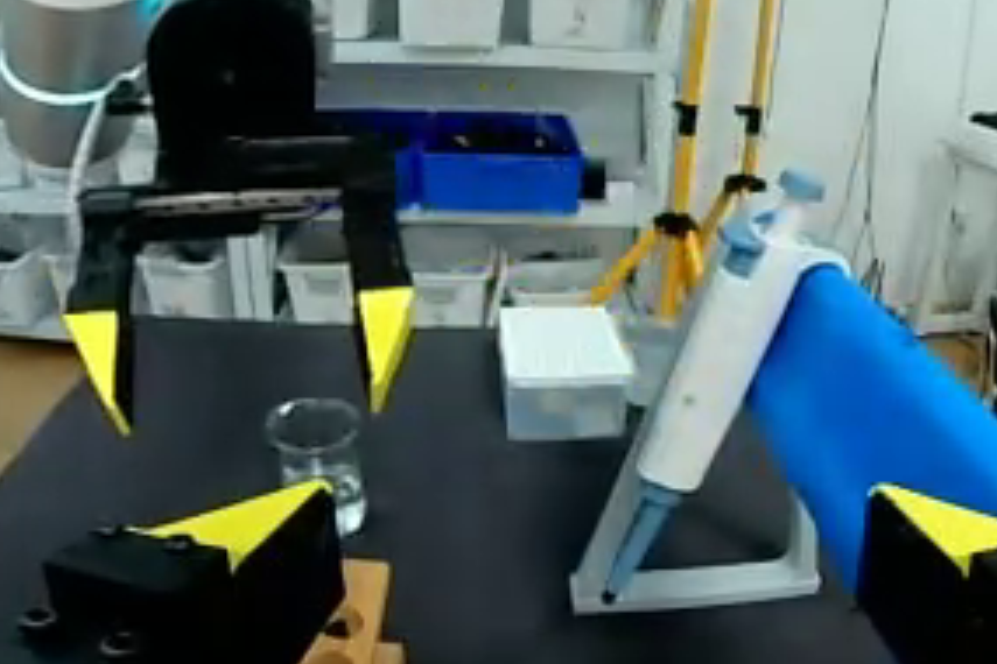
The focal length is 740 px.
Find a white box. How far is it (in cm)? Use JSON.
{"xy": [561, 354], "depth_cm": 61.6}
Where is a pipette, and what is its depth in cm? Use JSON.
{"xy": [694, 379], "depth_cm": 29.1}
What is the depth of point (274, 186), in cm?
27.1
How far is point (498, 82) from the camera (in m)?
2.351
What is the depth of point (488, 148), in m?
2.091
